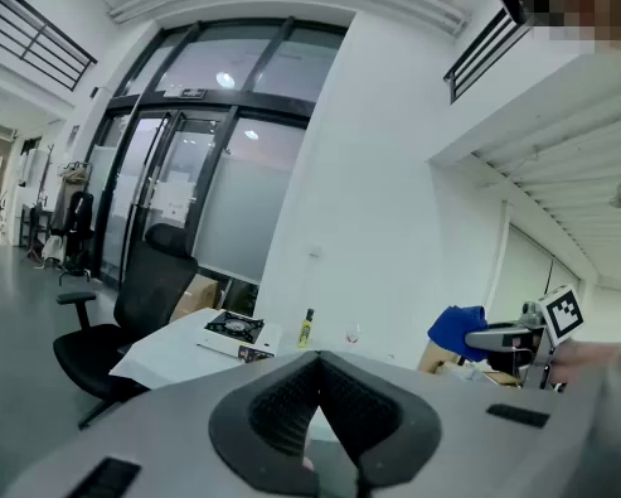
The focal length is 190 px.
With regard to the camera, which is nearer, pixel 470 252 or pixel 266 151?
pixel 470 252

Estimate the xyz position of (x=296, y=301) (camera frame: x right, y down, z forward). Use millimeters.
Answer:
(-120, 449, 1570)

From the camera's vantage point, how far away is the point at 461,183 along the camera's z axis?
1554mm

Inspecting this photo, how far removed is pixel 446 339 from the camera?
0.856 ft

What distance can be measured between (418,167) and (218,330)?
196.1 centimetres

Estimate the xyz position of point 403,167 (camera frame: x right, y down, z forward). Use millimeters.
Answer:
(838, -756, 1558)

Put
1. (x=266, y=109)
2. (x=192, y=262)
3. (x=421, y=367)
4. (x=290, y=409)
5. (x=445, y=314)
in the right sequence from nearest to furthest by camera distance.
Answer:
(x=290, y=409)
(x=445, y=314)
(x=192, y=262)
(x=421, y=367)
(x=266, y=109)

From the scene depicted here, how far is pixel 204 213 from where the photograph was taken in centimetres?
194.0

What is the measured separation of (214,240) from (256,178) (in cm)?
79.2

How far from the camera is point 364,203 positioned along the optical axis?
1.56 metres

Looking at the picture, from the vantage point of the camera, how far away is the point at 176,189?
191.1 cm

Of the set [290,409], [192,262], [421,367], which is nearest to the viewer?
[290,409]

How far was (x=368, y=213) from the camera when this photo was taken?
61.58 inches

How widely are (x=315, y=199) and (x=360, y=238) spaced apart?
503mm

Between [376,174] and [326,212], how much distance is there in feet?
1.82

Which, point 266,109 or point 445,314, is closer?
point 445,314

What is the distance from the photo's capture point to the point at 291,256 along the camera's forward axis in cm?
157.7

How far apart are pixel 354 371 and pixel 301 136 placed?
2269 mm

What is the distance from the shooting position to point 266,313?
156.7 centimetres

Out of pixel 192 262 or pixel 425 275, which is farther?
pixel 425 275

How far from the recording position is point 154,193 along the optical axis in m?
1.91

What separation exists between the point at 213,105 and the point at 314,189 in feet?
5.68

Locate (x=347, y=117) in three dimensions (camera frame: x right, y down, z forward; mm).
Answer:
(329, -1228, 1574)
